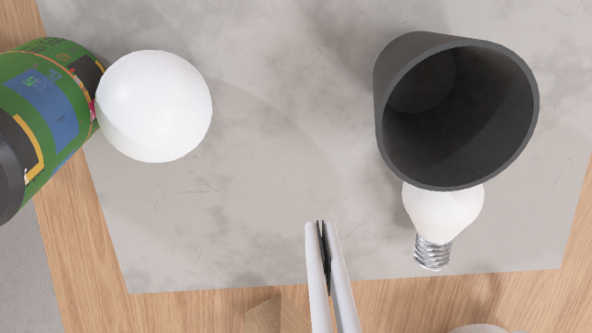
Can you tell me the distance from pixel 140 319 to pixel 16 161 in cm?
24.9

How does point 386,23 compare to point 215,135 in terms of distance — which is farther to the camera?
point 215,135

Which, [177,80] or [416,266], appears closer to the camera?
[177,80]

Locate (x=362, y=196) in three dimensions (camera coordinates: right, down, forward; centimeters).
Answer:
(5.0, 2.3, 33.9)

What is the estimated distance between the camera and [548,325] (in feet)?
1.335

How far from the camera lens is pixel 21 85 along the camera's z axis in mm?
214

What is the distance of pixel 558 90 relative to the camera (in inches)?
11.91

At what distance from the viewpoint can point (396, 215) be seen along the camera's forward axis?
34.8cm

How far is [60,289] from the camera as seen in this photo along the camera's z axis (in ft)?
1.245

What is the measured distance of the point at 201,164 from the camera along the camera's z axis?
325 millimetres

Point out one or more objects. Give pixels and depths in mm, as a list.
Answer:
- cup [451,109]: 288 mm
- ball [153,105]: 237 mm
- can [43,114]: 215 mm
- bulb [439,220]: 288 mm

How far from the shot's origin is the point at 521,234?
1.174 feet

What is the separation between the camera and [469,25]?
0.282m

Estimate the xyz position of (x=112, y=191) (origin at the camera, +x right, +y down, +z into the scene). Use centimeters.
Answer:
(-13.7, 1.9, 33.5)

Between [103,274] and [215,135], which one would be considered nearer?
[215,135]

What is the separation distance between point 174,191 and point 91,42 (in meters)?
0.117

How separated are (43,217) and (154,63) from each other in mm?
183

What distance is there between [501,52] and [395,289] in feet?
0.779
